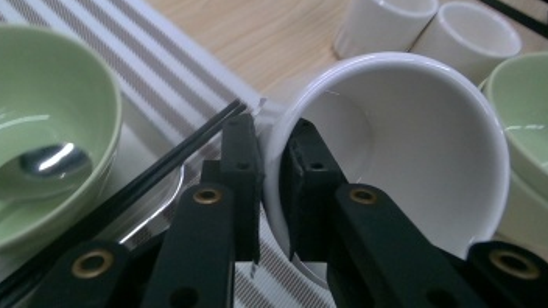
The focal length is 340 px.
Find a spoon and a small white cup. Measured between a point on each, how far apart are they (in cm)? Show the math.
Spoon: at (44, 171), depth ≈ 17.8 cm
Small white cup: at (393, 8), depth ≈ 24.7 cm
Difference in the image plane ≈ 24.4 cm
Depth difference = 24.7 - 17.8 = 6.9 cm
Straight-line distance = √(difference in the image plane² + depth difference²) = √(24.4² + 6.9²) = 25.4 cm
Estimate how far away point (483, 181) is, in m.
0.098
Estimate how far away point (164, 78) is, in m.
0.262
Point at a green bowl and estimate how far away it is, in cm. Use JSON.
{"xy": [523, 89], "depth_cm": 23.1}
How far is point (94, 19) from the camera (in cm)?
28.8
